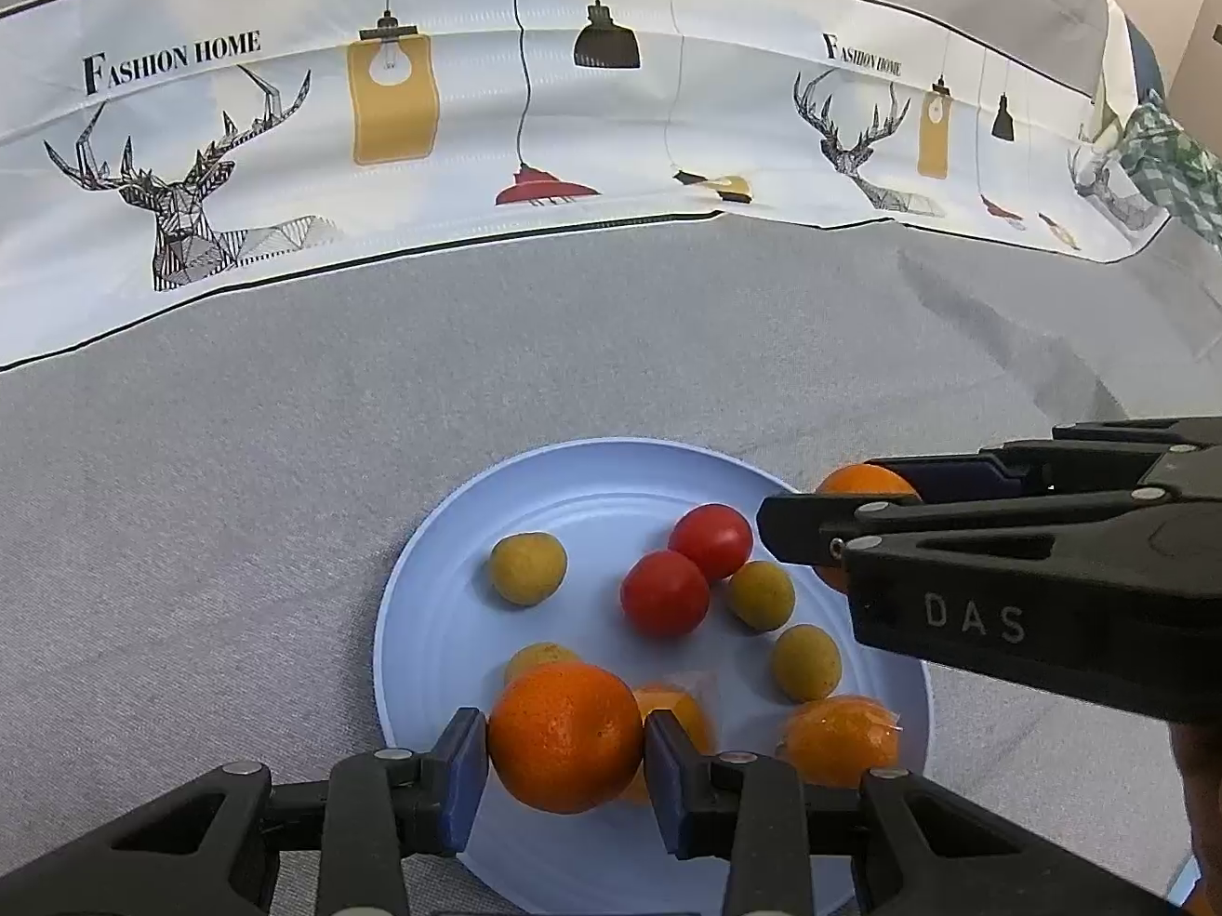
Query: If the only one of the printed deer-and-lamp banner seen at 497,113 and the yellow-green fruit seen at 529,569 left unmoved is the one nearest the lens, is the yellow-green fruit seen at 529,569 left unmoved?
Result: yes
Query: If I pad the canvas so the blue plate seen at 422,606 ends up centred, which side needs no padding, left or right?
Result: right
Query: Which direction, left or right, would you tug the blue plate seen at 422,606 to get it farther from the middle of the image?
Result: left
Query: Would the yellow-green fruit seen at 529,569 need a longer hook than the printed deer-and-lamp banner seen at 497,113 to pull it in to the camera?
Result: no
